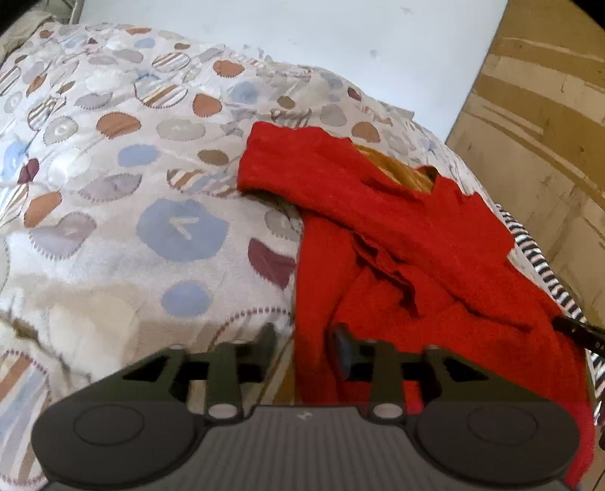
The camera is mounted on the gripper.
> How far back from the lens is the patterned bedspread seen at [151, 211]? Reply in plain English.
Estimated at 0.196 m.
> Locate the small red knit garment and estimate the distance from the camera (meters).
[408, 241], 0.233 m
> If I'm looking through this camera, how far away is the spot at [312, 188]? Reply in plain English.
0.249 m, roughly.
